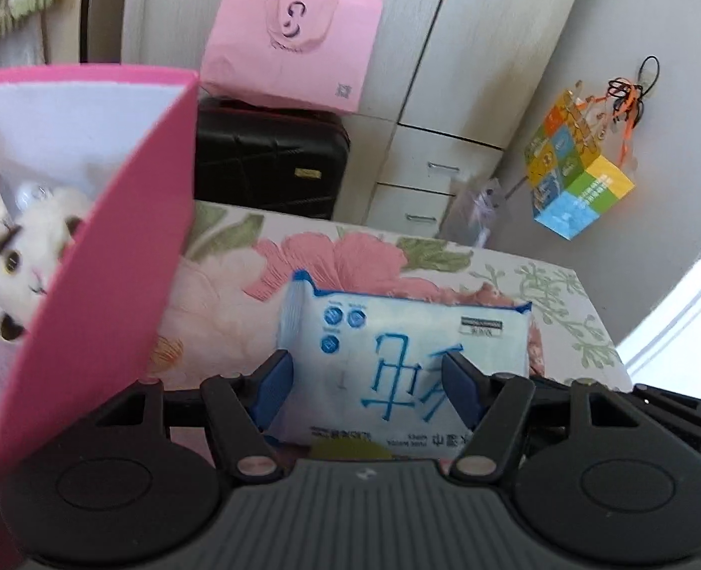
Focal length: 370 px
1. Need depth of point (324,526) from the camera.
Around 1.9 in.
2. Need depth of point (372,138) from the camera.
Around 35.2 in.
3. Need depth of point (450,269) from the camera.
Around 11.4 in.
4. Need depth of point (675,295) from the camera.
Around 18.1 in.
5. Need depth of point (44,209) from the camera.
Around 4.9 in.
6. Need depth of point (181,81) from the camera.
Around 6.5 in.
